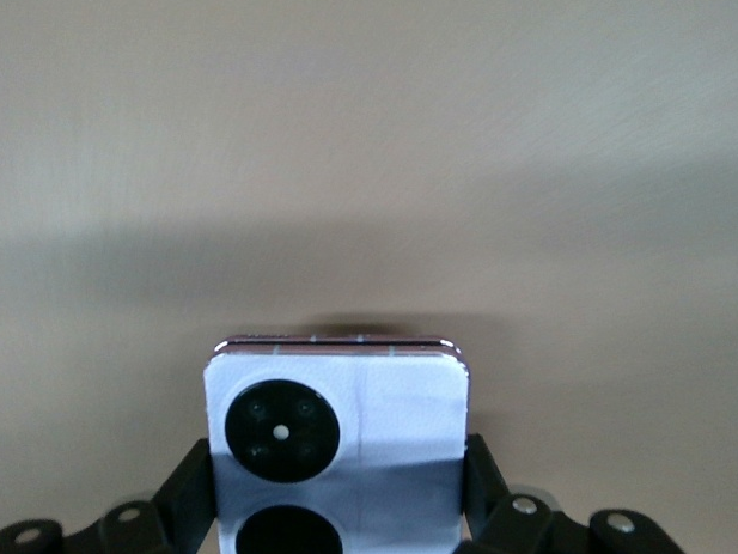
Give the pixel coordinates of the phone.
(345, 411)

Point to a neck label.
Neck label not visible

Camera distance of pixel (495, 296)? Roughly is fine. Don't use digits.
One hundred sixty-eight millimetres

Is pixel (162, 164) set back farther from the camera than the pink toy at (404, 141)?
Pink toy not visible

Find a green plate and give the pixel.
Not in this picture

